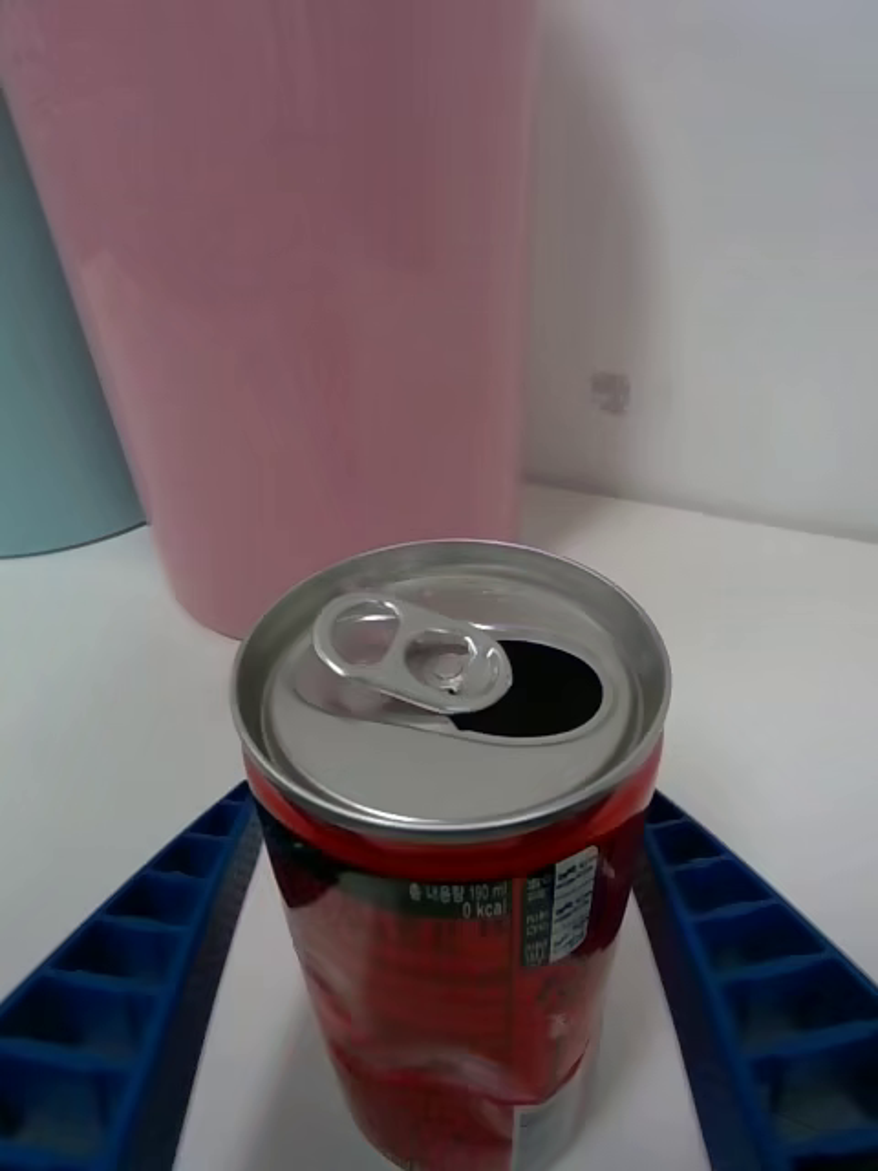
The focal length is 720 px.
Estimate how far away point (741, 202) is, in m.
0.260
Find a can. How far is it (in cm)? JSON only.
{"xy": [452, 798], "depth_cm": 7.3}
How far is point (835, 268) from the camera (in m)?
0.259
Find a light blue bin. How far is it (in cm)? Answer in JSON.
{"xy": [63, 465], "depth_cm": 30.3}
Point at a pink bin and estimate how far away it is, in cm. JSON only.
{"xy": [293, 290], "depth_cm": 19.0}
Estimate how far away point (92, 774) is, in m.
0.211
